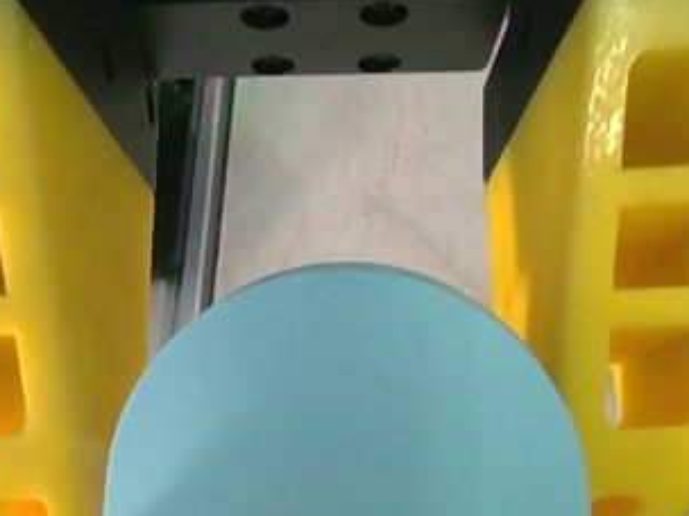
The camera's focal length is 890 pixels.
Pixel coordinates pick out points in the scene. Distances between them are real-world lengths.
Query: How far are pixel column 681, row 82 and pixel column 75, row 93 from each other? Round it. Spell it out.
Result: six centimetres
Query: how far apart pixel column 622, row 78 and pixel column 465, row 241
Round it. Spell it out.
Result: thirty-one centimetres
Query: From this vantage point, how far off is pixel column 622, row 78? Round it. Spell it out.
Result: eight centimetres
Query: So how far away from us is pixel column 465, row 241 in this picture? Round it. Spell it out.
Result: thirty-nine centimetres
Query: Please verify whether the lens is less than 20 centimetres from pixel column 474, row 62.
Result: yes
